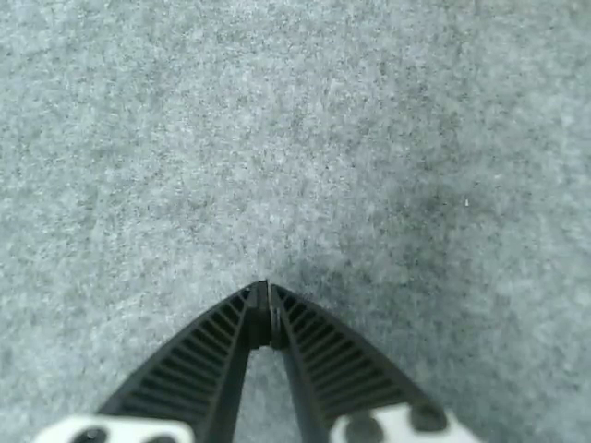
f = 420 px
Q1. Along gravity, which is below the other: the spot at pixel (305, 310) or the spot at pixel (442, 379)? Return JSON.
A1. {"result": "spot at pixel (442, 379)"}

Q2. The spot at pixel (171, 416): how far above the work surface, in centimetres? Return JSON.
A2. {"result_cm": 8}

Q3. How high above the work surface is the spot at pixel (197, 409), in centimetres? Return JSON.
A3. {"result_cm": 7}

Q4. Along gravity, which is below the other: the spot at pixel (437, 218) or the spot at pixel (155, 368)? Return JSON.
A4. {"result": "spot at pixel (437, 218)"}

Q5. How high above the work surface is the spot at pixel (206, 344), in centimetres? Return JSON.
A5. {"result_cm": 5}

